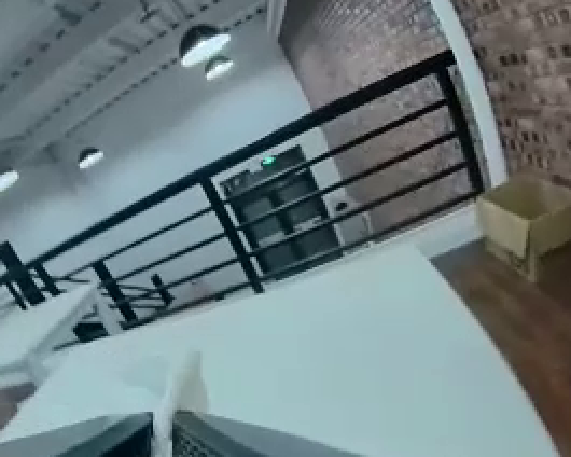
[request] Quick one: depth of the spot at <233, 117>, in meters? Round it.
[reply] That's 5.32 meters.
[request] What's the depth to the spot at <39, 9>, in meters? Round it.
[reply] 1.53 meters or so.
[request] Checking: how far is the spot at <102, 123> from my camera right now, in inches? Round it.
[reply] It's roughly 197 inches from the lens.
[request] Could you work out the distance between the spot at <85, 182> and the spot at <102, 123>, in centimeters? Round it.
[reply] roughly 117 centimeters
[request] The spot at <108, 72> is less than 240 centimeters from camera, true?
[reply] No
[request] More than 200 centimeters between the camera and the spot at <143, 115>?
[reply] Yes
